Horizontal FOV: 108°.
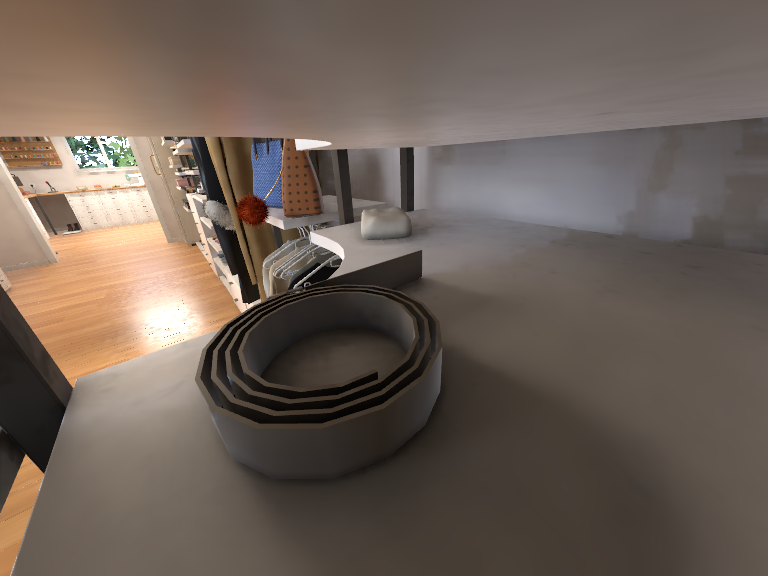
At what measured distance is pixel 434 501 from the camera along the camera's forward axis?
145 mm

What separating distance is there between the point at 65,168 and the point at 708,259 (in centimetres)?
1012.3

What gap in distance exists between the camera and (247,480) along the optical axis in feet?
0.52

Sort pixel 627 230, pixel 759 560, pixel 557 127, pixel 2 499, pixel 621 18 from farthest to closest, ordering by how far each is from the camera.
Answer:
pixel 627 230, pixel 557 127, pixel 2 499, pixel 759 560, pixel 621 18

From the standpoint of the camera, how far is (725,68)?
0.11 metres

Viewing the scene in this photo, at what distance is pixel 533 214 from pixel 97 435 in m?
0.84

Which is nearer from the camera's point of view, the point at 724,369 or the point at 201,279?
the point at 724,369

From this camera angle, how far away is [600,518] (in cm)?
13.5

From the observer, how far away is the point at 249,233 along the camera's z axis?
52.64 inches

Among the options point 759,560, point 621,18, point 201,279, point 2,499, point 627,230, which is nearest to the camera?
point 621,18

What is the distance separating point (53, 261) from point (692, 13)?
649.8cm

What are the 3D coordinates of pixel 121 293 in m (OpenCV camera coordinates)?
(-2.844, 0.060, 3.001)

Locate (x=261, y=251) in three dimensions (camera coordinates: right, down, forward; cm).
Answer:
(-61.8, -18.4, 139.8)

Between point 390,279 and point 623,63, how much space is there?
297 mm

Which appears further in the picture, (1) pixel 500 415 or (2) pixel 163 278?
(2) pixel 163 278

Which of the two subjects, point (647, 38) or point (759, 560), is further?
point (759, 560)

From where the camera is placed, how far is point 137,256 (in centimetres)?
427.6

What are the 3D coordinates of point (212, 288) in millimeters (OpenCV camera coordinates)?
(-1859, 5, 3002)

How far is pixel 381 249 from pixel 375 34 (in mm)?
488

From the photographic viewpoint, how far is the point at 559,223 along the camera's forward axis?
681 millimetres

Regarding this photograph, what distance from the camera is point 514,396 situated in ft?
0.67

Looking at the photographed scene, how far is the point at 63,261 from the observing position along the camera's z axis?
166.42 inches

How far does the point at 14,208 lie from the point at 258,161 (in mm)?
5326
